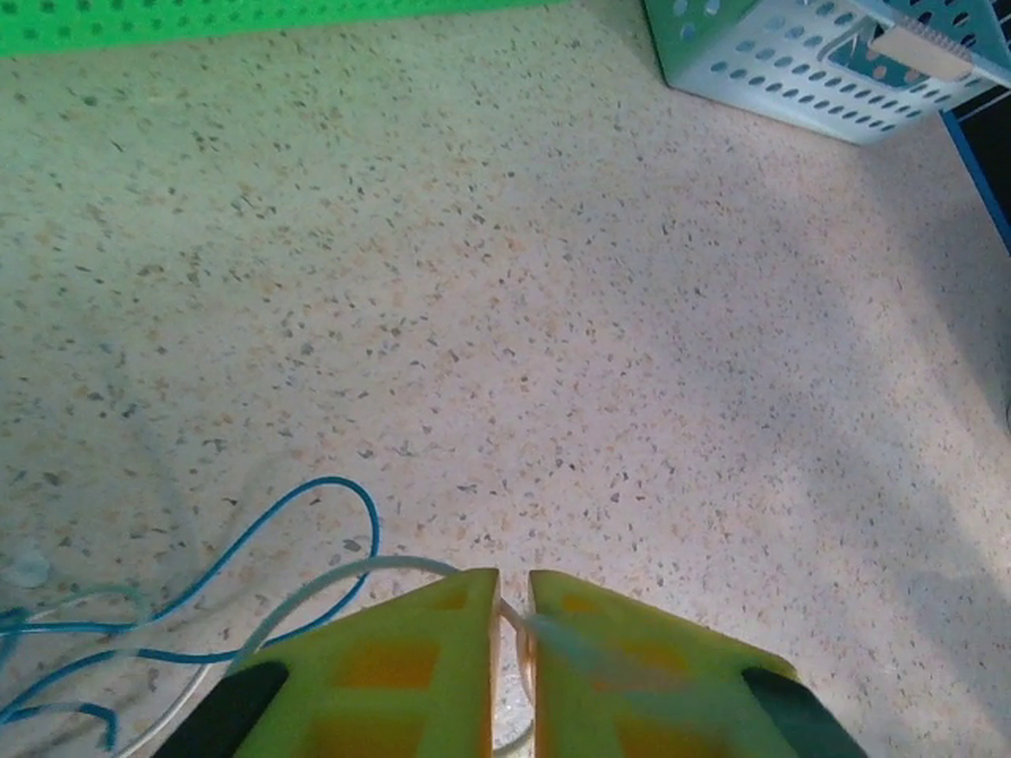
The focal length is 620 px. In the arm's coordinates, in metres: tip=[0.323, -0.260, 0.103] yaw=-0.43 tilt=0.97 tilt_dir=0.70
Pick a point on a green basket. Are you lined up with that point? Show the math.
Green basket: pixel (117, 24)
Spot straight below the gripper: (340, 606)
Error right in the image ~ -0.081 m
Error up in the image ~ 0.141 m
Image right, in the arm's axes = (cos(yaw), sin(yaw)) = (cos(-0.43), sin(-0.43)) = (0.909, -0.417)
Image up, in the arm's axes = (-sin(yaw), cos(yaw)) = (0.417, 0.909)
Move = error right * image right + error up * image up = -0.081 * (0.909, -0.417) + 0.141 * (0.417, 0.909) = (-0.015, 0.162) m
New position = tip + move = (0.323, -0.260) + (-0.015, 0.162) = (0.308, -0.098) m
Distance to move = sqrt((-0.015)**2 + 0.162**2) = 0.163 m
Lined up (within 0.02 m)? 0.163 >= 0.02, so no
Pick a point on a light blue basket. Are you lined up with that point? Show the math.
Light blue basket: pixel (847, 70)
Spot straight below the gripper: (340, 606)
Error right in the image ~ 0.217 m
Error up in the image ~ 0.259 m
Image right, in the arm's axes = (cos(yaw), sin(yaw)) = (cos(-0.43), sin(-0.43)) = (0.909, -0.417)
Image up, in the arm's axes = (-sin(yaw), cos(yaw)) = (0.417, 0.909)
Move = error right * image right + error up * image up = 0.217 * (0.909, -0.417) + 0.259 * (0.417, 0.909) = (0.305, 0.145) m
New position = tip + move = (0.323, -0.260) + (0.305, 0.145) = (0.628, -0.115) m
Distance to move = sqrt(0.305**2 + 0.145**2) = 0.338 m
Lined up (within 0.02 m)? 0.338 >= 0.02, so no
